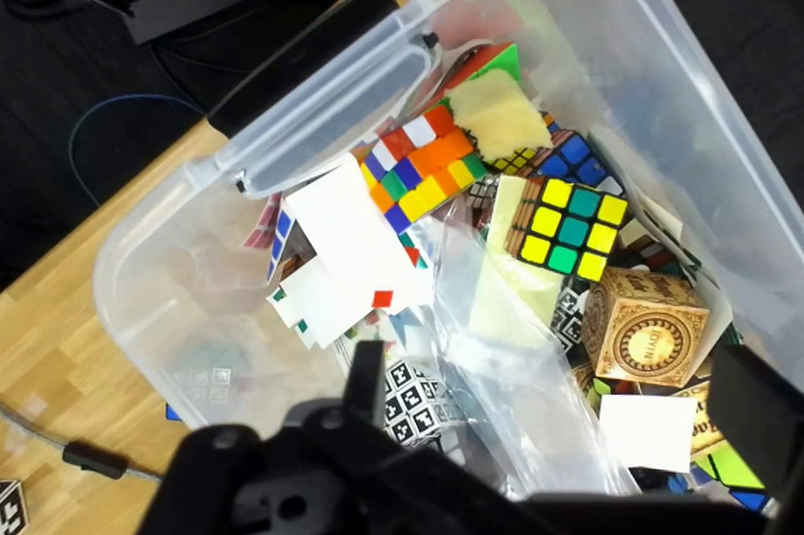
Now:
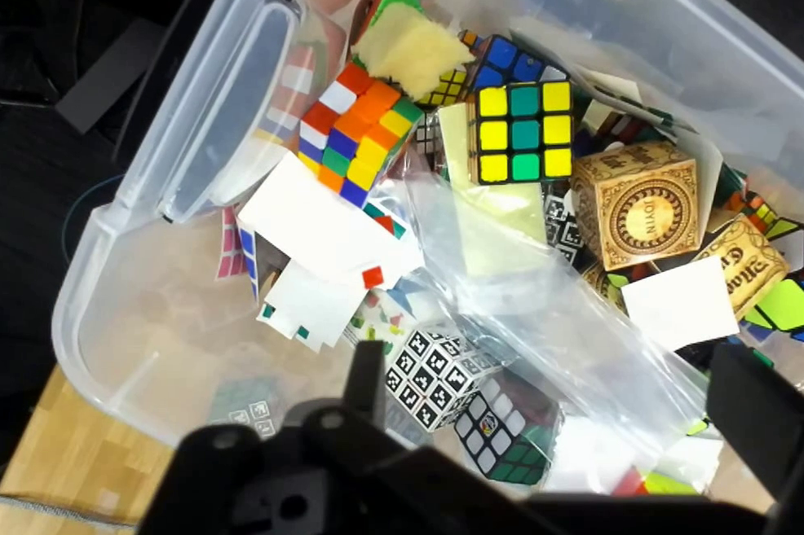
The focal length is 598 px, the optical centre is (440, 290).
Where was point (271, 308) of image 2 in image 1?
[283, 293]
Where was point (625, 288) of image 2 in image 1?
[605, 397]
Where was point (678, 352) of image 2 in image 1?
[631, 470]
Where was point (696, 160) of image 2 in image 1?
[710, 311]
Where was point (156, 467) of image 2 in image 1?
[96, 391]
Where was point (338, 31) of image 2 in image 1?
[439, 70]
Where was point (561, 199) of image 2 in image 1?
[577, 295]
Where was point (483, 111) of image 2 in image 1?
[545, 197]
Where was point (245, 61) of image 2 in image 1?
[372, 85]
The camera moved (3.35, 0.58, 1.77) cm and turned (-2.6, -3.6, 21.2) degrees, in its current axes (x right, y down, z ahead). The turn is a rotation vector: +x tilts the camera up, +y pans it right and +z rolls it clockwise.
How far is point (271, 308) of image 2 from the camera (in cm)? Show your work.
Same point in image 1: (283, 293)
Lens distortion: small
Corrected for the turn = (283, 293) rotated by (2.6, 3.6, -21.2) degrees = (328, 316)
Shift in x = 328 - 271 = 57 px
Pixels from centre = 328 - 440 = -112 px
Depth = (focal length * move right - pixels from centre * move ahead) / shift = (598 * 3.35 - (-112) * 1.77) / 57 = (2003.3 - (-198.24)) / 57 = 2201.54 / 57 = 38.6 cm
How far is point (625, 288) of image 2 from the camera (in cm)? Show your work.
Same point in image 1: (605, 397)
Lens distortion: small
Corrected for the turn = (605, 397) rotated by (2.6, 3.6, -21.2) degrees = (668, 297)
Shift in x = 668 - 625 = 43 px
Pixels from centre = 668 - 440 = 228 px
Depth = (focal length * move right - pixels from centre * move ahead) / shift = (598 * 3.35 - 228 * 1.77) / 43 = (2003.3 - 403.56) / 43 = 1599.74 / 43 = 37.2 cm
